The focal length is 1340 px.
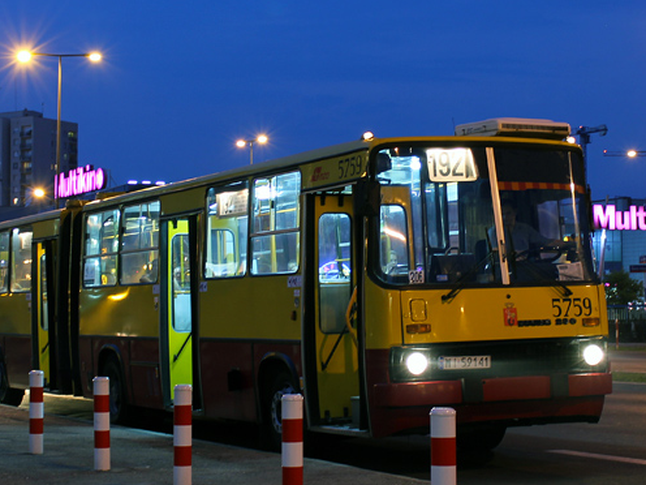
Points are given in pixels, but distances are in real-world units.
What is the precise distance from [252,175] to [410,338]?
3706 millimetres

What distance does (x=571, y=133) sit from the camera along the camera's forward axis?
13.6 meters

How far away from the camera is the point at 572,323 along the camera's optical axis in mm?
12747

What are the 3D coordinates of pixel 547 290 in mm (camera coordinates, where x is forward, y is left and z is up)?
(12648, -2117, -447)

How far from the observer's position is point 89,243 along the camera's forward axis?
19800 millimetres

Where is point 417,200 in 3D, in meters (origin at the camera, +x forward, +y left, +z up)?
(12.57, -0.89, 0.40)

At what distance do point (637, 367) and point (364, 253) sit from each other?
76.1ft

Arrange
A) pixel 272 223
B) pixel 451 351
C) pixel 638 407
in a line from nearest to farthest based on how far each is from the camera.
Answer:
pixel 451 351 < pixel 272 223 < pixel 638 407

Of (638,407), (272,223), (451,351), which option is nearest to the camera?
(451,351)

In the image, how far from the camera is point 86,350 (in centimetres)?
1962

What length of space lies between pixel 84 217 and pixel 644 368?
58.3 feet

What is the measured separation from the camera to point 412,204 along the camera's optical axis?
1254cm

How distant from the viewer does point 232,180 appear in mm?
15512

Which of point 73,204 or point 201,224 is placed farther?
point 73,204

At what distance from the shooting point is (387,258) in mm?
12391

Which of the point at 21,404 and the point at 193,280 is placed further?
the point at 21,404

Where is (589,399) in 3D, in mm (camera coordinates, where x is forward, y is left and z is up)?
(12703, -2512, -1479)

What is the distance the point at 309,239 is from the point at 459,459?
272 cm

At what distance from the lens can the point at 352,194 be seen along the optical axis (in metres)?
12.7

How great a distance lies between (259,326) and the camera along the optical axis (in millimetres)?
14502

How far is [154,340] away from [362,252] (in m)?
5.49

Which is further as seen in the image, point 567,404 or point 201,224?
point 201,224

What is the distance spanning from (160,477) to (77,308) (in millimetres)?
8920
